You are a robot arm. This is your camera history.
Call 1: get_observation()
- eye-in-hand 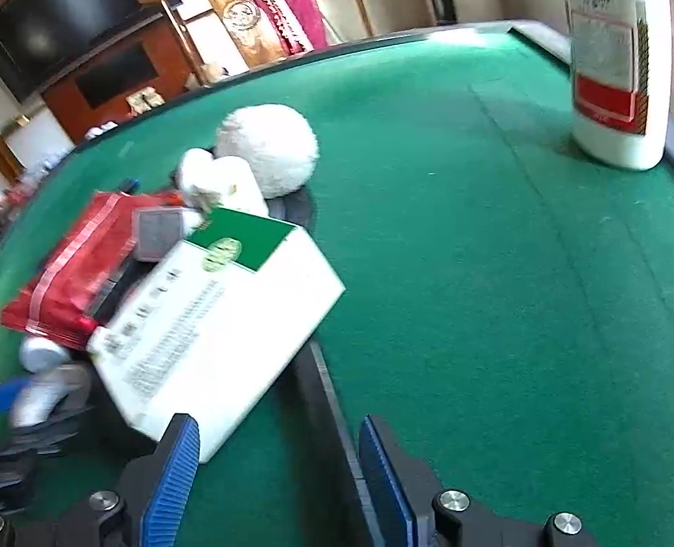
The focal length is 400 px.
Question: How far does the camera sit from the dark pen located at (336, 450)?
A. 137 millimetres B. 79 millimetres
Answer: A. 137 millimetres

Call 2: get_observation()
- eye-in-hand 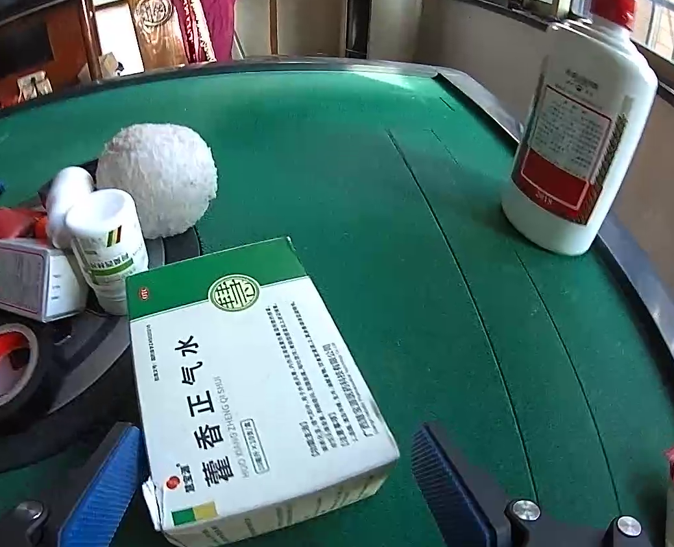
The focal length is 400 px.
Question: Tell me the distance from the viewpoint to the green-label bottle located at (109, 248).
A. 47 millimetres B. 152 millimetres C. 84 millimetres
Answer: B. 152 millimetres

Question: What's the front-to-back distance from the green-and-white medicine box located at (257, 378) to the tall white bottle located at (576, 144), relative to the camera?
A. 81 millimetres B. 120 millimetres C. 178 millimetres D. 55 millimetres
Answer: A. 81 millimetres

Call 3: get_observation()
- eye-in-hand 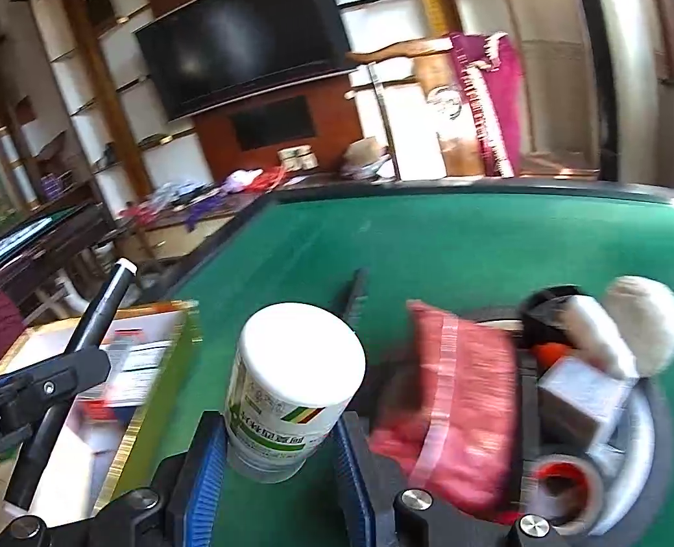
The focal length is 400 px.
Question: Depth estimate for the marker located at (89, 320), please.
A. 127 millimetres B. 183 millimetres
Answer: B. 183 millimetres

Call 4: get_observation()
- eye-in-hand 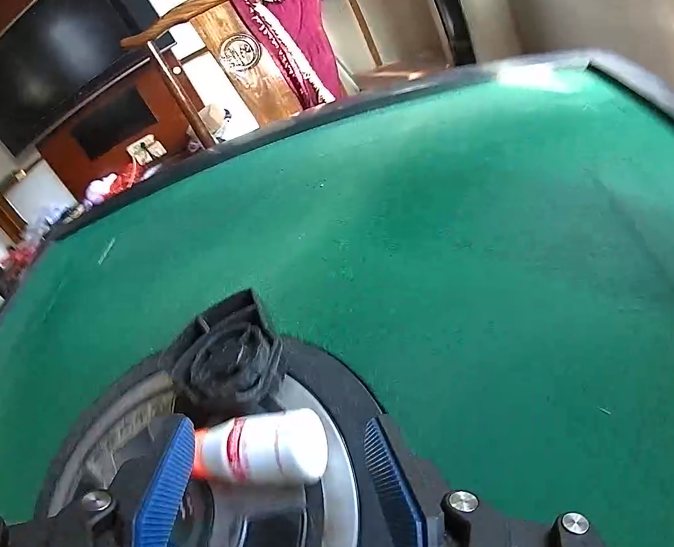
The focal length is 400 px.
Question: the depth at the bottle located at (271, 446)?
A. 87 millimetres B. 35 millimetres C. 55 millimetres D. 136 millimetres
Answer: D. 136 millimetres

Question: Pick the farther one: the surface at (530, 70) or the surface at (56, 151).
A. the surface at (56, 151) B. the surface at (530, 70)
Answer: A. the surface at (56, 151)

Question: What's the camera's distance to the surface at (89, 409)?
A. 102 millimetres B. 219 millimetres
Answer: B. 219 millimetres

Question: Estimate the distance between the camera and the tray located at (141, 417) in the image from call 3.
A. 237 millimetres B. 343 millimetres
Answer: A. 237 millimetres

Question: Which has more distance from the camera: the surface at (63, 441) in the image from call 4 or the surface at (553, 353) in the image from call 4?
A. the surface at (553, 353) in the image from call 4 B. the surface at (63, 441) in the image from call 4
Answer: B. the surface at (63, 441) in the image from call 4

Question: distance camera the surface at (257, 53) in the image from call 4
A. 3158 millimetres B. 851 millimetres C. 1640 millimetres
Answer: B. 851 millimetres

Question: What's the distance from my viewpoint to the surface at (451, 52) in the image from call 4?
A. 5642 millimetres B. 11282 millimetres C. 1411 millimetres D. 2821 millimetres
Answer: C. 1411 millimetres

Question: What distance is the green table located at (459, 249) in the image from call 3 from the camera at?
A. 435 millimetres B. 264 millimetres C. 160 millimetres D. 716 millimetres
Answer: A. 435 millimetres

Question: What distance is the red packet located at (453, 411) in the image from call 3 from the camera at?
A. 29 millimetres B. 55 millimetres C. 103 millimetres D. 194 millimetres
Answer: D. 194 millimetres

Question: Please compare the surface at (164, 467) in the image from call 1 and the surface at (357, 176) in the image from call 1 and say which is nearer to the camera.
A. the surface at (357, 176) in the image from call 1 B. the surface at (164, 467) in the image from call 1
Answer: B. the surface at (164, 467) in the image from call 1

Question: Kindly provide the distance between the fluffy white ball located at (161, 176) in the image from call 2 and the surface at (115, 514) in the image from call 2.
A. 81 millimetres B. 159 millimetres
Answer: B. 159 millimetres

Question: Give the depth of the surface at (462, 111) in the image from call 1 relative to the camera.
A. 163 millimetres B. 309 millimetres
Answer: B. 309 millimetres

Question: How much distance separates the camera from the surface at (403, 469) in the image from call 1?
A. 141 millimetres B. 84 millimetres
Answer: B. 84 millimetres

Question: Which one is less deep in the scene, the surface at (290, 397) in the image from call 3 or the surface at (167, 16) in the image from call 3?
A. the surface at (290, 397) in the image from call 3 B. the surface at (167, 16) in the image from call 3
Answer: A. the surface at (290, 397) in the image from call 3

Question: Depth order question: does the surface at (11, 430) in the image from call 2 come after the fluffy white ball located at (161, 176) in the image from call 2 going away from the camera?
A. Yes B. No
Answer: B. No

